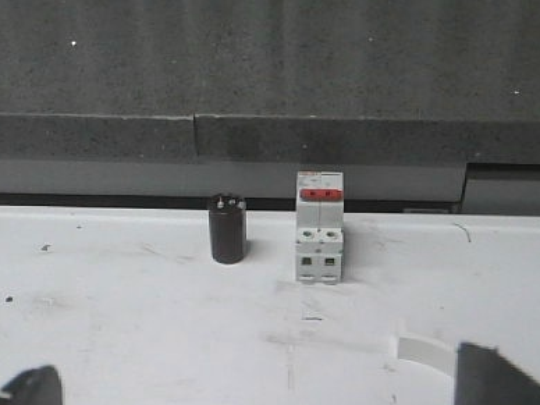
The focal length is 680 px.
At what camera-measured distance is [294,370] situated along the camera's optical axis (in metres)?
0.461

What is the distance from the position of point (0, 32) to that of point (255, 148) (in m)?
0.325

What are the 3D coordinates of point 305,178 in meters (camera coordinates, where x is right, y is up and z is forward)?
(0.027, 0.018, 0.527)

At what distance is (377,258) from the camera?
1.820 feet

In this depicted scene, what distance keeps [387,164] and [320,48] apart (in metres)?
0.147

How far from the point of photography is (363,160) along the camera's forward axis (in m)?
0.570

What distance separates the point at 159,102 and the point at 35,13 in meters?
0.272

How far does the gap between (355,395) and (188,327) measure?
0.130 m

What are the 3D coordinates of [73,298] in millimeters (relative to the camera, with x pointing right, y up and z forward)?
(-151, -74, 520)

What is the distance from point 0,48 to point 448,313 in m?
0.491

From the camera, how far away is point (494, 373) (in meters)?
0.104

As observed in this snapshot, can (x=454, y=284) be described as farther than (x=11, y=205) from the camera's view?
No

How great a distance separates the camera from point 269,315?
0.503 m

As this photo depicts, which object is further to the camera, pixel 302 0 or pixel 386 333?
pixel 302 0

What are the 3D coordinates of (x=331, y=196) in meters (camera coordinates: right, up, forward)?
(0.045, 0.004, 0.503)

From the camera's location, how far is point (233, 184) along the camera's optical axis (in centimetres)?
60.6

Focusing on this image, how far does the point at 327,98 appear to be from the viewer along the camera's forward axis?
577mm

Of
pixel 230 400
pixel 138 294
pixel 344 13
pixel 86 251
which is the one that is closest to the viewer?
pixel 230 400

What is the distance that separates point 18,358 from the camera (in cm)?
47.1

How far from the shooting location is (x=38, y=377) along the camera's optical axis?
0.346ft

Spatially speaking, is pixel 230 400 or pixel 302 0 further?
pixel 302 0

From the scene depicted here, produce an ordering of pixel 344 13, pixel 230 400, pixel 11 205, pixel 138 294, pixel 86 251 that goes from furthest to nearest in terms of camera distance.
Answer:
pixel 344 13 > pixel 11 205 > pixel 86 251 > pixel 138 294 > pixel 230 400

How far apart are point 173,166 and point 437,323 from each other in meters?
0.258
